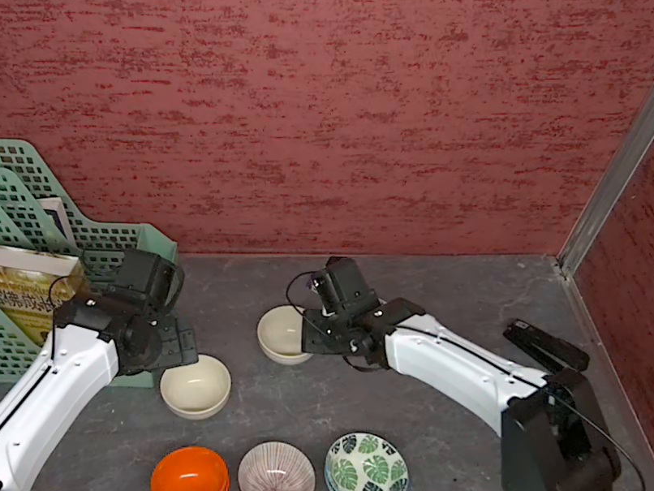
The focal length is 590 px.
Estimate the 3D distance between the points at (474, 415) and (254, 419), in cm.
37.6
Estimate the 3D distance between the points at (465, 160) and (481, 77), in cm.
16.2
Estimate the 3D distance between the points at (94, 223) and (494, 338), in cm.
80.9
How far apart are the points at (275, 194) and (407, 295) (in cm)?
33.1
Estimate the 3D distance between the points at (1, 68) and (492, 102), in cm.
81.3
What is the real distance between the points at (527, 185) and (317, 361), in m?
0.532
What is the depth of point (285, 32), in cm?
89.7
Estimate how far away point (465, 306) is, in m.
1.158
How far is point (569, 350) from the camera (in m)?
1.043
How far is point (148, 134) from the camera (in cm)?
104.1
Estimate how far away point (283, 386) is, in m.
1.037
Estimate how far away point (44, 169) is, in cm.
107.9
